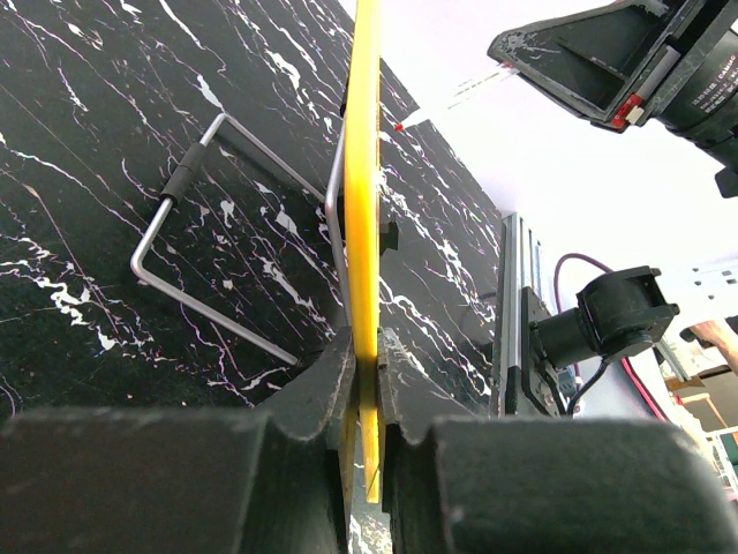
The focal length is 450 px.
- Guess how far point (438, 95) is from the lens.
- 70.2 centimetres
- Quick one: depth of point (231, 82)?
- 34.7 centimetres
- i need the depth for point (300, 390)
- 9.3 centimetres
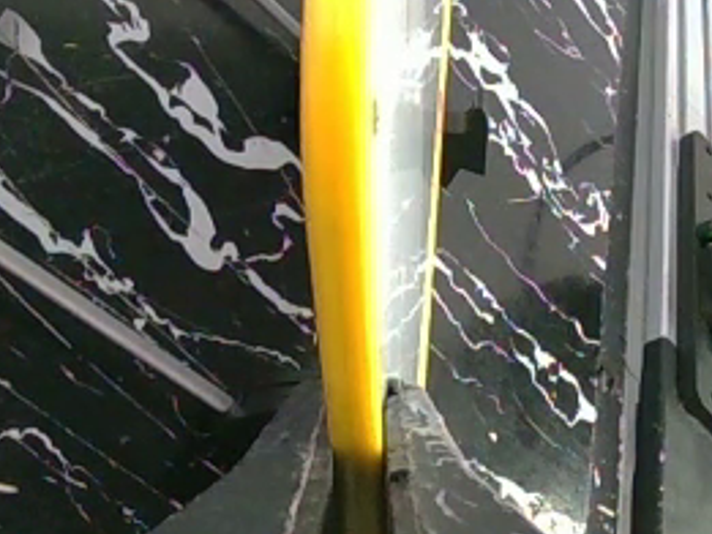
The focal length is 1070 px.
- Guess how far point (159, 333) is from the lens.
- 27.8 centimetres
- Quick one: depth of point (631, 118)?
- 57.4 centimetres
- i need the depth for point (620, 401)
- 43.9 centimetres
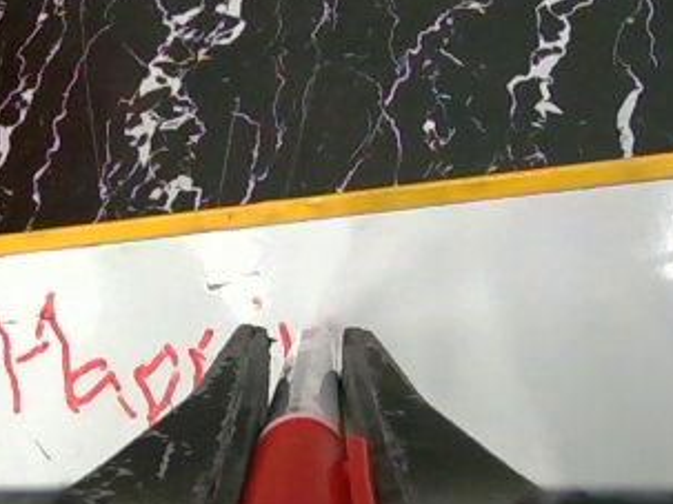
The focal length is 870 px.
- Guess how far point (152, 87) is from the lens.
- 50.2 centimetres
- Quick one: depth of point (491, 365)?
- 21.9 centimetres
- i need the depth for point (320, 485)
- 8.8 centimetres
